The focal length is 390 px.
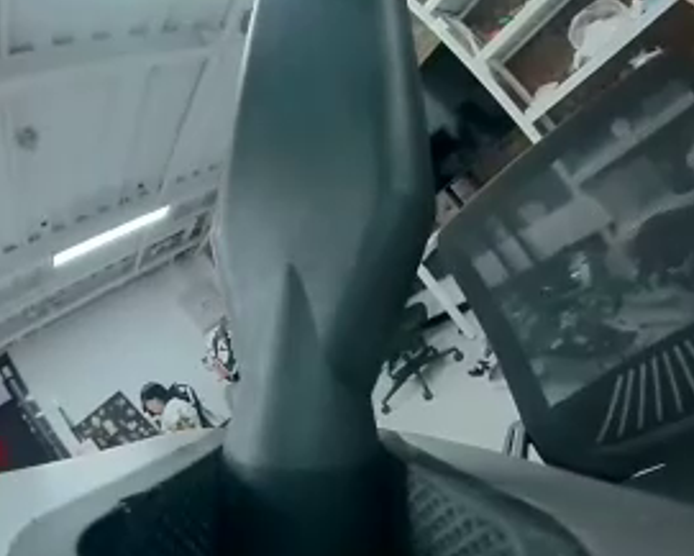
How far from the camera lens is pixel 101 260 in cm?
439.2

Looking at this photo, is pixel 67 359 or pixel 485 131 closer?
pixel 485 131

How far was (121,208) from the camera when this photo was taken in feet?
12.30

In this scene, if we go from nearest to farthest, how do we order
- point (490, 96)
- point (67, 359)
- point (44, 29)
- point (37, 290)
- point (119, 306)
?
point (44, 29), point (490, 96), point (37, 290), point (67, 359), point (119, 306)

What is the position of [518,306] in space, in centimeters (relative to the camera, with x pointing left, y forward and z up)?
(-27.4, 60.6, -4.7)

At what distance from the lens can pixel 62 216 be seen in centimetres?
312.4

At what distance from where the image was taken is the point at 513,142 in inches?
105.24

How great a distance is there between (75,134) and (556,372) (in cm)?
321.5

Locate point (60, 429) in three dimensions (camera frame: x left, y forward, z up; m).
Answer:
(3.615, 4.084, -2.029)

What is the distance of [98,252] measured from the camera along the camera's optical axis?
4237 millimetres

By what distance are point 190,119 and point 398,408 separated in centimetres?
314.3

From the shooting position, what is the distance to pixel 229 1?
2307 millimetres

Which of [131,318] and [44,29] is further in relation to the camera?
[131,318]

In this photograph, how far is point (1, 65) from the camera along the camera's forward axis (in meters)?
1.38

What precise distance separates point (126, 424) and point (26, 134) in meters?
2.05

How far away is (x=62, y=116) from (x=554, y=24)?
3.46 metres

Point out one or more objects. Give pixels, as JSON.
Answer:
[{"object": "dark nozzle", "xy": [313, 221]}]

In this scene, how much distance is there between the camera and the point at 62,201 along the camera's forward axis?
9.651 feet
